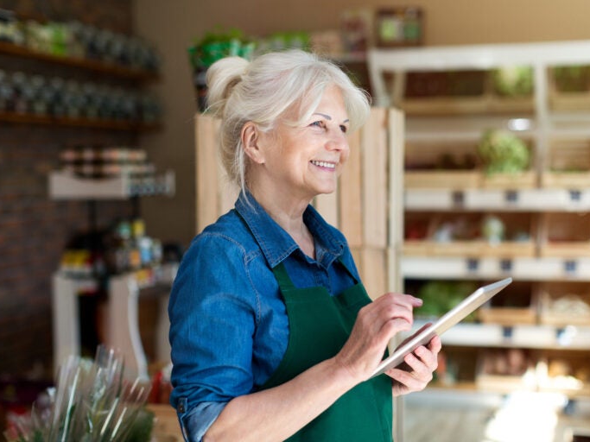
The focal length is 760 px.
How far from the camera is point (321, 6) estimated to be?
614cm

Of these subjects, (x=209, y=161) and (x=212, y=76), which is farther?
(x=209, y=161)

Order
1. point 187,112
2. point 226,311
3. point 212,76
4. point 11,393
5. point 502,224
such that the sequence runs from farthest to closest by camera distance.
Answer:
point 187,112 > point 502,224 > point 11,393 > point 212,76 > point 226,311

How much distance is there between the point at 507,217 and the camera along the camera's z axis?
5.15 metres

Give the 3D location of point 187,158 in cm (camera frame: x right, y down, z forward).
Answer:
(-93, -55, 665)

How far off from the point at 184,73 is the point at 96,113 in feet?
3.91

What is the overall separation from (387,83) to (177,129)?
2.10 meters

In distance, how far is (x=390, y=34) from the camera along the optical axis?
18.8 feet

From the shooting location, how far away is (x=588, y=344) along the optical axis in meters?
4.58

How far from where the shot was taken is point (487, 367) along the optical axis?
4.90 m

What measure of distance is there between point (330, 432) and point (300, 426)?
16cm

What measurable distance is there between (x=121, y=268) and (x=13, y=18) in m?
1.70

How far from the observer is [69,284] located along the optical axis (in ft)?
15.2

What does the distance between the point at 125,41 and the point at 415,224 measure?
2.70m

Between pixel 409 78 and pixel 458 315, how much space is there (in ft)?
14.1

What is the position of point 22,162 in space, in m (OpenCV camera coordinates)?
(-1.85, -0.40, 5.18)

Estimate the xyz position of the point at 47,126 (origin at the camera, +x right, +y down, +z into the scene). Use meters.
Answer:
(-1.77, -0.68, 5.44)

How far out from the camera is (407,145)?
5.22 m

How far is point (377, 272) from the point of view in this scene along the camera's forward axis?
8.00 ft

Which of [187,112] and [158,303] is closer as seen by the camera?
[158,303]

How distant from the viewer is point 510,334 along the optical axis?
4.75 m

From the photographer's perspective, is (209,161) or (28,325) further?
(28,325)

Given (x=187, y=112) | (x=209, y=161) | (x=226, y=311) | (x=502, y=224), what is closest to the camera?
(x=226, y=311)
